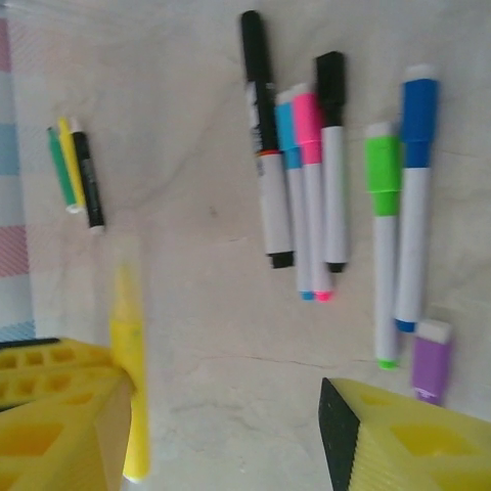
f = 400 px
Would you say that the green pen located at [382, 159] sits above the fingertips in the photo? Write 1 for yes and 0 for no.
1
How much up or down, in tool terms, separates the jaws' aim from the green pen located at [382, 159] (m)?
0.029 metres up
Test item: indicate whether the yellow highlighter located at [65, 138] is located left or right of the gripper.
left
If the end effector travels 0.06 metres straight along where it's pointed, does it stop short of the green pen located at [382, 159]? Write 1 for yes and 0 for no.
1
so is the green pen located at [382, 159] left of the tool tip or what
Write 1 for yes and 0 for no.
0
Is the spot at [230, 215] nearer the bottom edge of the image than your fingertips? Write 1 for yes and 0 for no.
0
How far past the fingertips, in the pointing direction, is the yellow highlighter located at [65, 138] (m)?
0.388 metres
